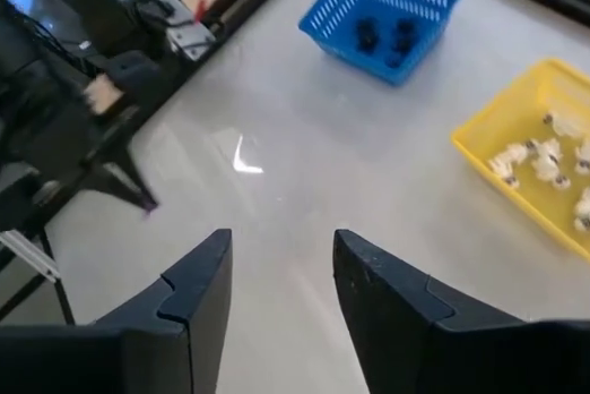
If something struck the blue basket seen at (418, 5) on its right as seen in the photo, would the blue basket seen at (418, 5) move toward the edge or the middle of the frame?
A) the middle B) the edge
A
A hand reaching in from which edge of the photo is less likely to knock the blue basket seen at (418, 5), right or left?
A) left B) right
A
